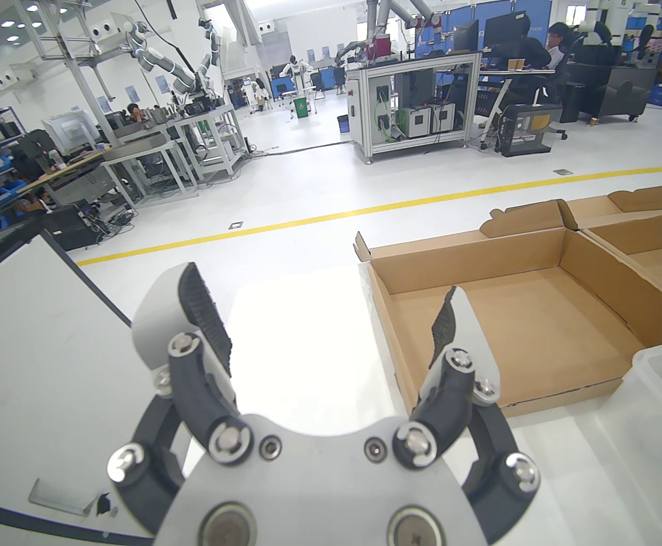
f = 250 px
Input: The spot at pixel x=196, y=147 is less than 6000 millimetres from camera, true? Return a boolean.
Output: true
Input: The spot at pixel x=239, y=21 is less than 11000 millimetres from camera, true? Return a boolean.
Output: true
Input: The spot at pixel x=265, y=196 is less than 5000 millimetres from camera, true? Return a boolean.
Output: true
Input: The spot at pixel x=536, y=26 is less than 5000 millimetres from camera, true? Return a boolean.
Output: true
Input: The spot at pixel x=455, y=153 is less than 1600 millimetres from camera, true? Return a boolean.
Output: false
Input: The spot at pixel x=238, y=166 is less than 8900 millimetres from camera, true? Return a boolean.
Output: true
